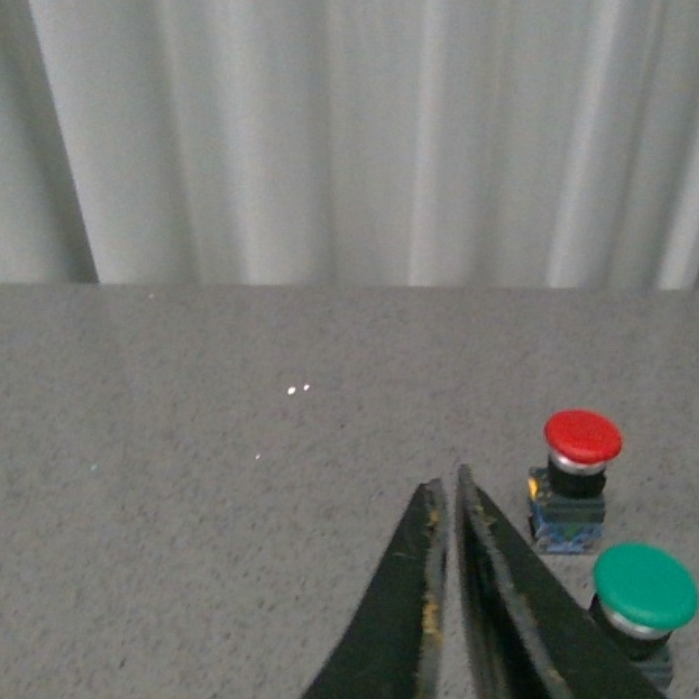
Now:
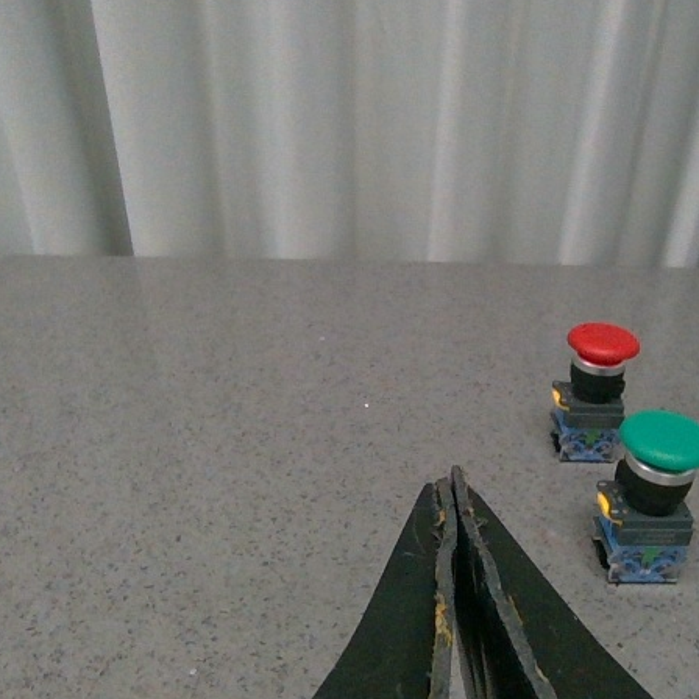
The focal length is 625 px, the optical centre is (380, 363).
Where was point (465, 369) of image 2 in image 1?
[442, 428]
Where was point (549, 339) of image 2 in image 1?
[533, 388]
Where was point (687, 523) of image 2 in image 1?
[666, 668]
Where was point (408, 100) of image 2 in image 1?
[383, 116]
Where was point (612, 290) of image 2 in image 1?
[602, 319]
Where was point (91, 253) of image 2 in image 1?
[54, 281]
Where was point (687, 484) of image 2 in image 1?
[665, 636]
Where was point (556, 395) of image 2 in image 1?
[532, 485]
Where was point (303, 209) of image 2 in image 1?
[275, 232]
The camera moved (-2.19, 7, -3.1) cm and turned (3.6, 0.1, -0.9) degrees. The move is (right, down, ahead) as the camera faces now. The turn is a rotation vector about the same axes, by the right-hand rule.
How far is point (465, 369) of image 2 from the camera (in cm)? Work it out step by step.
In image 1: (442, 428)
Lens distortion: small
With the camera's turn undone = (442, 428) rotated by (-3.6, -0.1, 0.9) degrees = (440, 469)
Shift in y = 469 - 369 = 100 px
Pixels from centre = 469 - 363 = 106 px
Depth = (focal length * move down - pixels from centre * move ahead) / shift = (625 * 7 - 106 * (-3.1)) / 100 = (4375 - (-328.6)) / 100 = 4703.6 / 100 = 47.0 cm
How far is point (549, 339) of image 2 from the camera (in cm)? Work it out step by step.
In image 1: (533, 388)
Lens distortion: small
With the camera's turn undone = (533, 388) rotated by (-3.6, -0.1, 0.9) degrees = (532, 430)
Shift in y = 430 - 339 = 91 px
Pixels from centre = 430 - 363 = 67 px
Depth = (focal length * move down - pixels from centre * move ahead) / shift = (625 * 7 - 67 * (-3.1)) / 91 = (4375 - (-207.7)) / 91 = 4582.7 / 91 = 50.4 cm
